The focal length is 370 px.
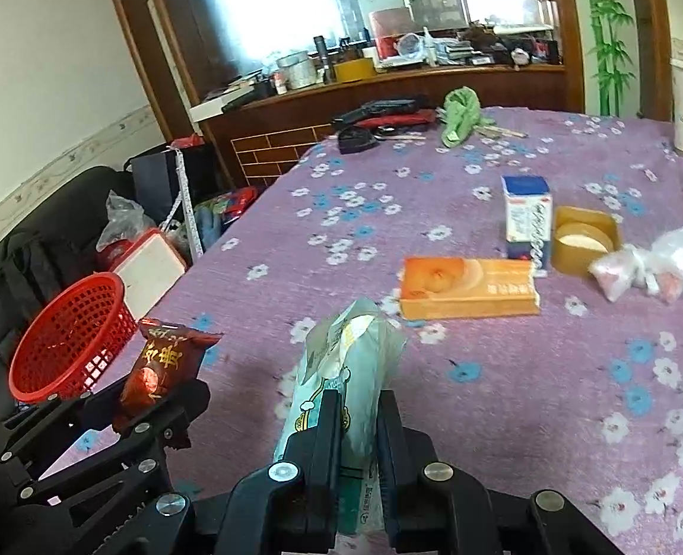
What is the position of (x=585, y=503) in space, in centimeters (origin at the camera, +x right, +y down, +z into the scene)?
(12.7, 11.4, 13.0)

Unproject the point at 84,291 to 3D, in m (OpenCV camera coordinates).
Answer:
(-0.365, 0.013, 0.423)

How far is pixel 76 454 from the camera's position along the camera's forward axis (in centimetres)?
23.1

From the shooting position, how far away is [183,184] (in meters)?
1.076

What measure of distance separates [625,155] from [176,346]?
2.033 feet

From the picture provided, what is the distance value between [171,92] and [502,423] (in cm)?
166.4

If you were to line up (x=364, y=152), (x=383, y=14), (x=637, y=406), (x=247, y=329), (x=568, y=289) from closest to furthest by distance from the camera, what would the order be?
(x=637, y=406), (x=568, y=289), (x=247, y=329), (x=364, y=152), (x=383, y=14)

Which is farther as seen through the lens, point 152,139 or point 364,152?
point 152,139

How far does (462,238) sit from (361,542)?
27.3cm

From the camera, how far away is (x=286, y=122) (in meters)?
1.054

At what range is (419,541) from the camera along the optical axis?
0.193 feet

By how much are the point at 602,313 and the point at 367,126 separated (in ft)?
1.755

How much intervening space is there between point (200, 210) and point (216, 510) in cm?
119.4

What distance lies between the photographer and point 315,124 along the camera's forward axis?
100.7cm

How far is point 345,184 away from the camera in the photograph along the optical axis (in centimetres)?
51.0

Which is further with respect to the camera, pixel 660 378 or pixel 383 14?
pixel 383 14

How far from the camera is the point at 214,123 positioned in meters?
1.210

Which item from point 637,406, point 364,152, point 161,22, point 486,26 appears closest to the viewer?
point 637,406

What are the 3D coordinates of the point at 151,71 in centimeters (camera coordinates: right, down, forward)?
(-79.9, -88.3, 120.5)

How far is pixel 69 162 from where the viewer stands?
117.3 cm

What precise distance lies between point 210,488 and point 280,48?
4.327ft

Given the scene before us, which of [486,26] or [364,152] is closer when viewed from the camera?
[364,152]

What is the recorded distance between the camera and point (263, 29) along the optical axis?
3.566 ft
